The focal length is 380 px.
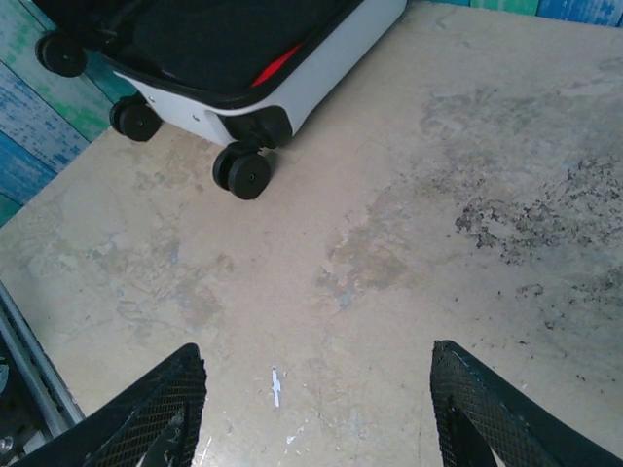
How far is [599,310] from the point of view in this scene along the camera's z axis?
0.305m

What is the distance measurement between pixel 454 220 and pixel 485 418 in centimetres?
33.8

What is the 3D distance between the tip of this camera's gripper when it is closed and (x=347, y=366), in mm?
262

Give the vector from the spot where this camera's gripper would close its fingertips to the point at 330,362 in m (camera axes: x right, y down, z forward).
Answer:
(0.016, 0.087, 0.252)

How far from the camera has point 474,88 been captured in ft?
1.512

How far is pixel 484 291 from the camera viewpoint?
339 mm

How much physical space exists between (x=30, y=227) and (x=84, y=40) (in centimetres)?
29.0

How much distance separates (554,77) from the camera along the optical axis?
0.434 metres

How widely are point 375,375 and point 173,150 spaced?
0.431 meters

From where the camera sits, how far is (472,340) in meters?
0.322

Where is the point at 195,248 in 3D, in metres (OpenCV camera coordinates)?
(-0.141, 0.021, 0.461)

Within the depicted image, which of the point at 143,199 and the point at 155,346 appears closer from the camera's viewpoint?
the point at 155,346

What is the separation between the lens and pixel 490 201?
381 mm

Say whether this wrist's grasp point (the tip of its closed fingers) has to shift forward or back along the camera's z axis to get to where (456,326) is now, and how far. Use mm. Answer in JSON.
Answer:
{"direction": "forward", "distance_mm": 236}

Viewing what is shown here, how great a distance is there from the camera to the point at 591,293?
1.027 feet

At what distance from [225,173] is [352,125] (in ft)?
0.565

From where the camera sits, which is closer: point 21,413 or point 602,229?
point 602,229

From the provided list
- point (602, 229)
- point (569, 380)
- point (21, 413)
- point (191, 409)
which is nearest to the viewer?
point (191, 409)

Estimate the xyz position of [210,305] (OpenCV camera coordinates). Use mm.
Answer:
(-110, 80, 415)

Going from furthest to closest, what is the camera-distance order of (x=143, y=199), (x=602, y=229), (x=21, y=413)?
(x=143, y=199), (x=21, y=413), (x=602, y=229)

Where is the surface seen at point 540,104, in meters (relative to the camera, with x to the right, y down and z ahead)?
(0.255, -0.141, 0.421)

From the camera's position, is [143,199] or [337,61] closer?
[337,61]

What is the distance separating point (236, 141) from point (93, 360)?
295 millimetres

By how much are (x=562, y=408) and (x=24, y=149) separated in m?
0.806

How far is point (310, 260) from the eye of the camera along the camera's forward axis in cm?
40.7

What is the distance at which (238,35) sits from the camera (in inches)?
18.42

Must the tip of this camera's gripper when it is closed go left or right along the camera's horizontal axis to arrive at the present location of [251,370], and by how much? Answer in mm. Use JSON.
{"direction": "left", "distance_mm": 59}
